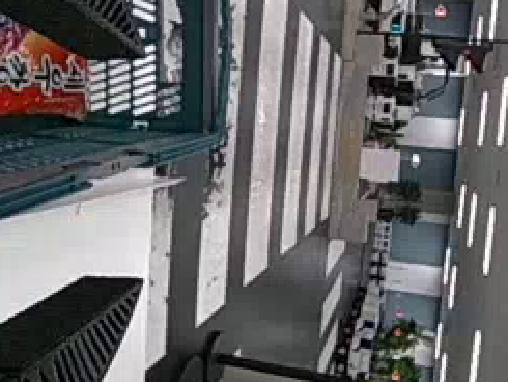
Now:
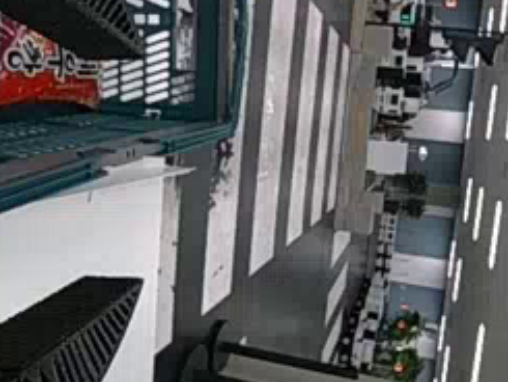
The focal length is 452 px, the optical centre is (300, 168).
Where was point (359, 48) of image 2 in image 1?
[351, 57]
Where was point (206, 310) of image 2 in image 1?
[200, 321]
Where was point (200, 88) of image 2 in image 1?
[186, 99]
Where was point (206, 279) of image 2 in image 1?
[200, 290]
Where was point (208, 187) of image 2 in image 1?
[201, 198]
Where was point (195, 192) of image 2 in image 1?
[188, 202]
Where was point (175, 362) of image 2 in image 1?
[170, 372]
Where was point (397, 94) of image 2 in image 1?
[389, 102]
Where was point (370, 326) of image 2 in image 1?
[366, 335]
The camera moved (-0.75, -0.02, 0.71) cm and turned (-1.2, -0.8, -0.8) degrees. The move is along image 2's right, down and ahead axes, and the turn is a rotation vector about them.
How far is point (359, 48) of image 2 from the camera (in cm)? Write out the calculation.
Match in image 1: (351, 57)
Lens distortion: small
Corrected for the turn = (351, 57) rotated by (1.2, 0.8, 0.8) degrees = (359, 47)
Shift in y = 47 - 48 = -1 px, too small to triangulate
Estimated depth ~ 638.2 cm
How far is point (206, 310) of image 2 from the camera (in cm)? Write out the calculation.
Match in image 1: (200, 321)
Lens distortion: small
Corrected for the turn = (200, 321) rotated by (1.2, 0.8, 0.8) degrees = (205, 309)
Shift in x = 205 - 206 = -1 px, too small to triangulate
Estimated depth ~ 261.6 cm
